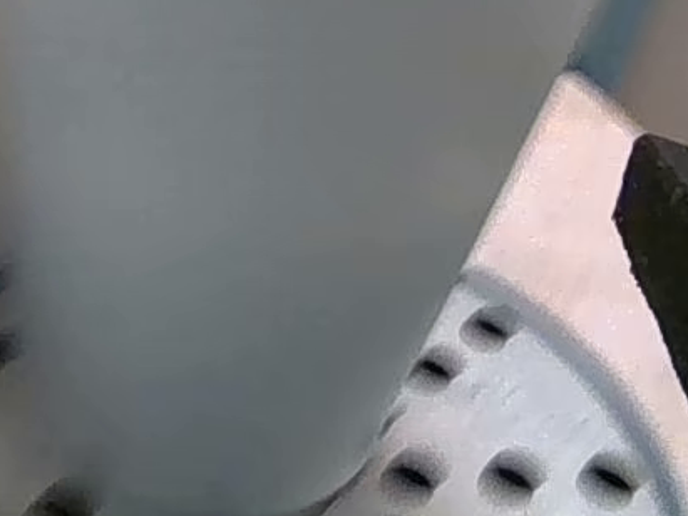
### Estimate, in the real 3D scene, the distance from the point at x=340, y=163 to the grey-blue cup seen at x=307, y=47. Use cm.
Around 1.8cm.

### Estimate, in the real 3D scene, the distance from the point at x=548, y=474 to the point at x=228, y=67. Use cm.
Around 9.5cm.

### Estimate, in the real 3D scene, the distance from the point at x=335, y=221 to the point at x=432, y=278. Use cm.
Around 2.5cm.

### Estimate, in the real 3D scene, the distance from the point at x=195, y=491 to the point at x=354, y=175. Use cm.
Around 6.8cm.

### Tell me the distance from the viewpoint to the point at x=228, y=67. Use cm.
Around 12.0cm.

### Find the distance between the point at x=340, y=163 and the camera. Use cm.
13.1cm, roughly.

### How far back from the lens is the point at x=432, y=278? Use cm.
About 15.8cm from the camera.

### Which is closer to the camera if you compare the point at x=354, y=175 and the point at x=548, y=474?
The point at x=354, y=175 is in front.

